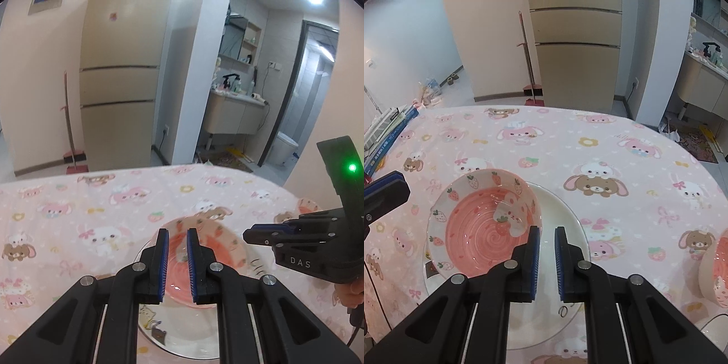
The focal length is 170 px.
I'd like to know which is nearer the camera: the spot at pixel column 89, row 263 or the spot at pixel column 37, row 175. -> The spot at pixel column 89, row 263
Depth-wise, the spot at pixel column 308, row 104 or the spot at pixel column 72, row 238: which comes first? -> The spot at pixel column 72, row 238
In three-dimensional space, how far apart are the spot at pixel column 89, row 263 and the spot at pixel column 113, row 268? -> 1.6 inches
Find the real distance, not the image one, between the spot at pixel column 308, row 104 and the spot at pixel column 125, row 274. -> 146.2 inches
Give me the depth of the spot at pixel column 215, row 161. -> 78.9 inches
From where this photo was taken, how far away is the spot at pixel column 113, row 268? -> 9.0 inches
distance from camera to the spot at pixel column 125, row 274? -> 2.7 inches
